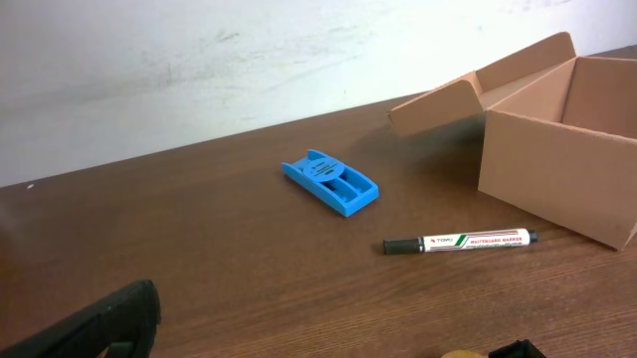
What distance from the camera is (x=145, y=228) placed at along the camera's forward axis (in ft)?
1.384

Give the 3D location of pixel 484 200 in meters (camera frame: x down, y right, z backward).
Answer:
(0.023, 0.183, -0.359)

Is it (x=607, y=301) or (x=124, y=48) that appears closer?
(x=607, y=301)

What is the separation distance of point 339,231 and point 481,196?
166 millimetres

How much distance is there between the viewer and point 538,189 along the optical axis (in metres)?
0.311

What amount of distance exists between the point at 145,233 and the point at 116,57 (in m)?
0.307

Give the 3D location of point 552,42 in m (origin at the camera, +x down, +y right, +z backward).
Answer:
(-0.177, 0.300, -0.412)

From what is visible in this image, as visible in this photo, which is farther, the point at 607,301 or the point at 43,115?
the point at 43,115

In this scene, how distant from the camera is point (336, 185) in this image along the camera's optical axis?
39.8cm

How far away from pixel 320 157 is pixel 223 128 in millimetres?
254

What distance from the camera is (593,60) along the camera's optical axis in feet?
1.248

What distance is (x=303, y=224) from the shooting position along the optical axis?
14.88 inches

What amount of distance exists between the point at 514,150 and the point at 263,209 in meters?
0.288

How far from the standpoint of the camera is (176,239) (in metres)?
0.394

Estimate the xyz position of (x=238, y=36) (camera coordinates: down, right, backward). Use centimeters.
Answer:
(-23.7, -13.5, -53.3)

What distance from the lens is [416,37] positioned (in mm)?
579

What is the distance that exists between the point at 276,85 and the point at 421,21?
280mm

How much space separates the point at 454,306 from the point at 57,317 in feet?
1.253

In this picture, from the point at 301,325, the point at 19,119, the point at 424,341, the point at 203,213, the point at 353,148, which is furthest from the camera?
the point at 19,119

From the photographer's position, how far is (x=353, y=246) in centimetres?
33.7

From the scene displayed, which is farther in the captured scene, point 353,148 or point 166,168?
point 166,168

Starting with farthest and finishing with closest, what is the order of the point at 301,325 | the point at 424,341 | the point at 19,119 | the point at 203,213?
the point at 19,119, the point at 203,213, the point at 301,325, the point at 424,341

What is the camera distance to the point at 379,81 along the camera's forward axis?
2.011 ft
